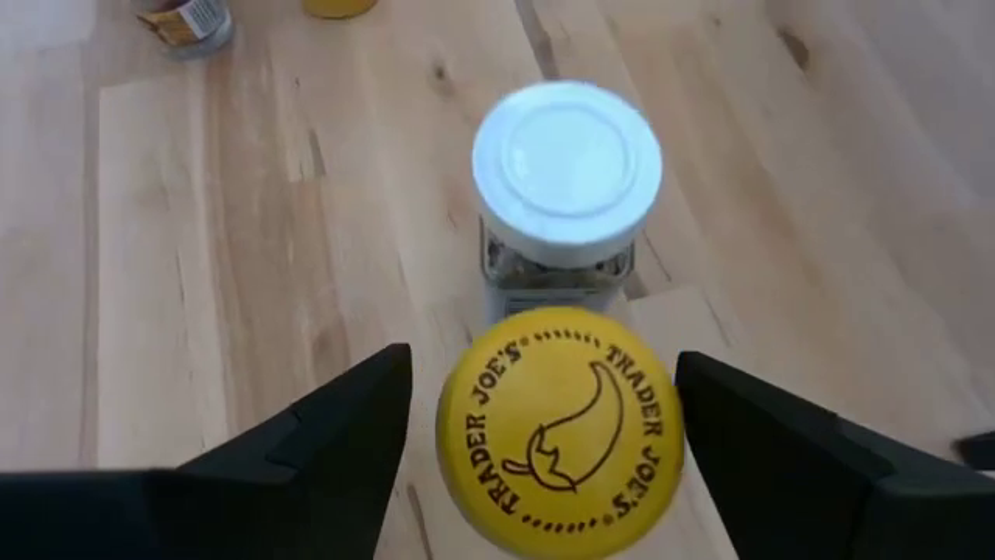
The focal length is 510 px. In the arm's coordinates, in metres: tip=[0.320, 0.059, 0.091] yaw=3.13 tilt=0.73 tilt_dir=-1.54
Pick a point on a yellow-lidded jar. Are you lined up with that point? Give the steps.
Yellow-lidded jar: at (562, 428)
Spot straight below the gripper: (548, 369)
Error right in the image ~ 0.001 m
Error up in the image ~ -0.013 m
Image right, in the arm's axes = (cos(yaw), sin(yaw)) = (cos(3.13), sin(3.13)) = (-1.000, 0.012)
Image up, in the arm's axes = (-sin(yaw), cos(yaw)) = (-0.012, -1.000)
Move = error right * image right + error up * image up = 0.001 * (-1.000, 0.012) + (-0.013) * (-0.012, -1.000) = (-0.001, 0.013) m
Goal = tip + move = (0.320, 0.059) + (-0.001, 0.013) = (0.319, 0.072) m
Distance to move = sqrt((-0.001)**2 + 0.013**2) = 0.013 m
Lined up (within 0.02 m)? 0.013 < 0.02, so yes
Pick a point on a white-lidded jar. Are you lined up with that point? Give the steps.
White-lidded jar: at (566, 168)
Spot straight below the gripper: (548, 369)
Error right in the image ~ 0.004 m
Error up in the image ~ 0.045 m
Image right, in the arm's axes = (cos(yaw), sin(yaw)) = (cos(3.13), sin(3.13)) = (-1.000, 0.012)
Image up, in the arm's axes = (-sin(yaw), cos(yaw)) = (-0.012, -1.000)
Move = error right * image right + error up * image up = 0.004 * (-1.000, 0.012) + 0.045 * (-0.012, -1.000) = (-0.005, -0.045) m
Goal = tip + move = (0.320, 0.059) + (-0.005, -0.045) = (0.315, 0.014) m
Distance to move = sqrt((-0.005)**2 + (-0.045)**2) = 0.045 m
Lined up (within 0.02 m)? 0.045 >= 0.02, so no
